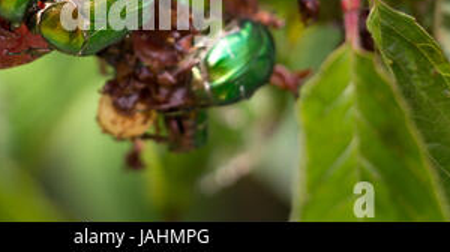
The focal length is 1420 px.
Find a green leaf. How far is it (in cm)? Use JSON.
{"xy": [360, 147], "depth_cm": 21.7}
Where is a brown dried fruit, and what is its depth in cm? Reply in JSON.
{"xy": [123, 120], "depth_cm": 25.5}
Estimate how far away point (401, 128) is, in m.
0.216
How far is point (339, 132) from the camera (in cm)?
21.7
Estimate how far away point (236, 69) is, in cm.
24.7
